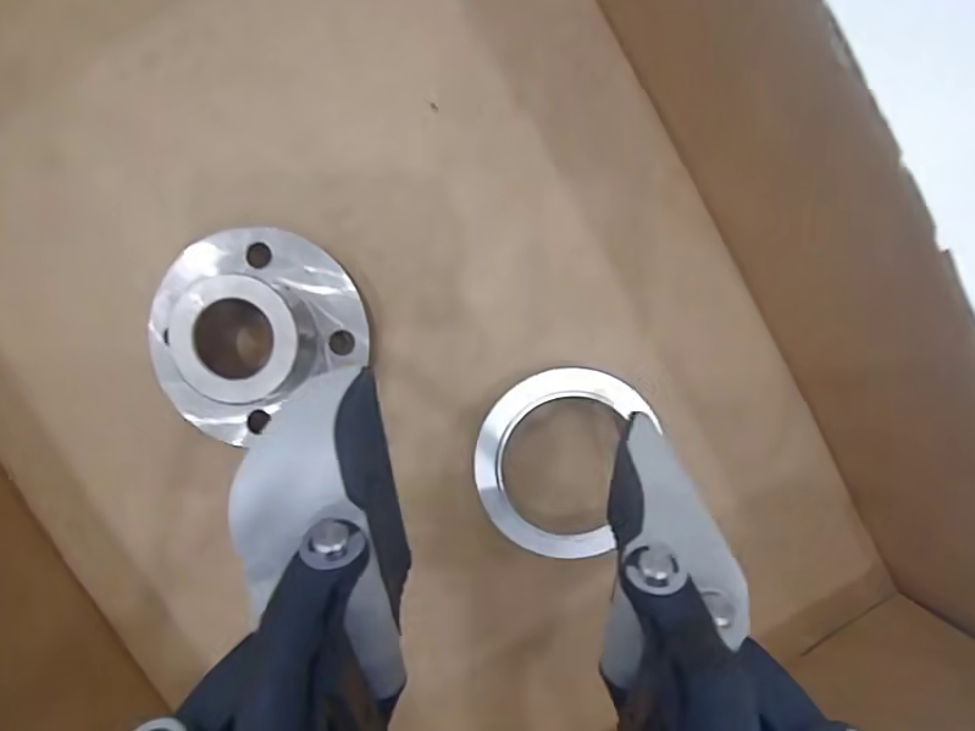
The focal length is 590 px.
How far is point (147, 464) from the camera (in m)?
0.16
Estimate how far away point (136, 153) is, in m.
0.15
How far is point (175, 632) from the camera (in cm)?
16.8
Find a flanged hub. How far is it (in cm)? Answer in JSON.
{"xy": [306, 291], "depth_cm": 15.2}
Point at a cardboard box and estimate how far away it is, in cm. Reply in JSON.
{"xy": [186, 82], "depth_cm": 14.8}
